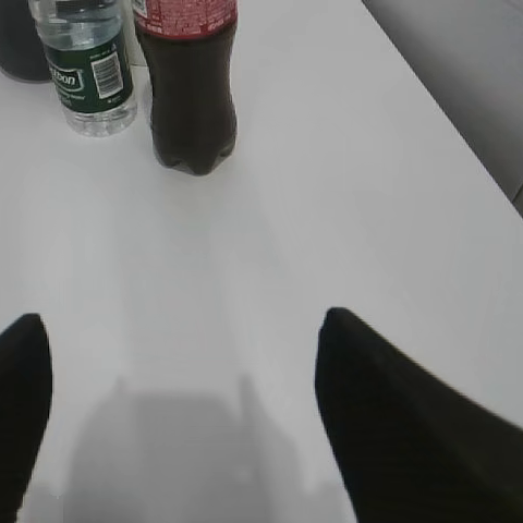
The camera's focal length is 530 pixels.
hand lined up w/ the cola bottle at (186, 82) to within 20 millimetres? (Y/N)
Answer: N.
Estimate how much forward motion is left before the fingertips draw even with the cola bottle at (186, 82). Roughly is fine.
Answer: Around 21 centimetres.
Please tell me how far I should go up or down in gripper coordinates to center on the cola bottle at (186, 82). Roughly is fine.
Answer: Up 3 centimetres.
